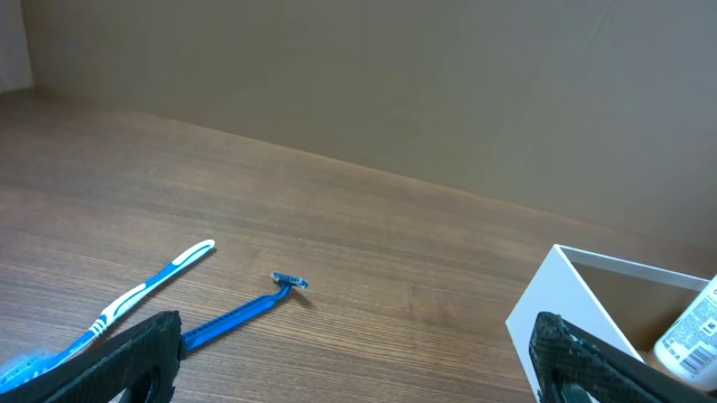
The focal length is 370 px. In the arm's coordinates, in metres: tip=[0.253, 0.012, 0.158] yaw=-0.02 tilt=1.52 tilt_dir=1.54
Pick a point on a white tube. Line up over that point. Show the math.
White tube: pixel (686, 347)
Going straight down, the gripper lands: below the image
Error right in the image ~ 0.327 m
Error up in the image ~ 0.152 m
Image right, in the arm's axes = (cos(yaw), sin(yaw)) = (cos(-0.02), sin(-0.02)) = (1.000, -0.020)
Image up, in the arm's axes = (-sin(yaw), cos(yaw)) = (0.020, 1.000)
Move = error right * image right + error up * image up = 0.327 * (1.000, -0.020) + 0.152 * (0.020, 1.000) = (0.330, 0.145) m
Target = tip + move = (0.253, 0.012) + (0.330, 0.145) = (0.583, 0.157) m
Length of the move = sqrt(0.330**2 + 0.145**2) = 0.360 m
Lined up to begin with (within 0.02 m)? 0.360 >= 0.02, so no
